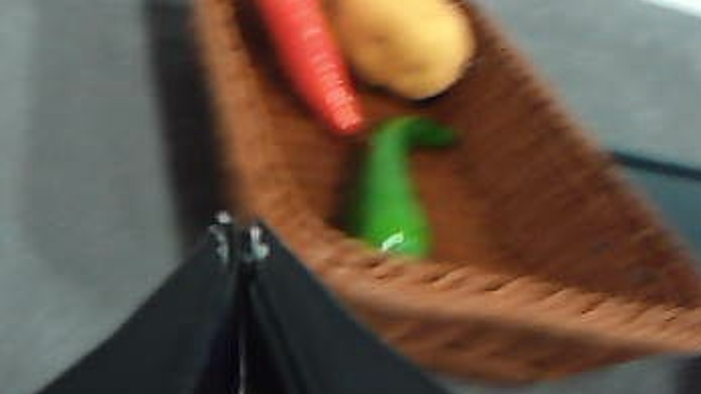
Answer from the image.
If the carrot is dragged toward the rounded orange-yellow fruit located at (x=396, y=29), which side of the carrot trails, right or left? left
From the camera's view, which side of the carrot should you push, right or left, to slide it away from the rounded orange-yellow fruit located at (x=396, y=29)? right
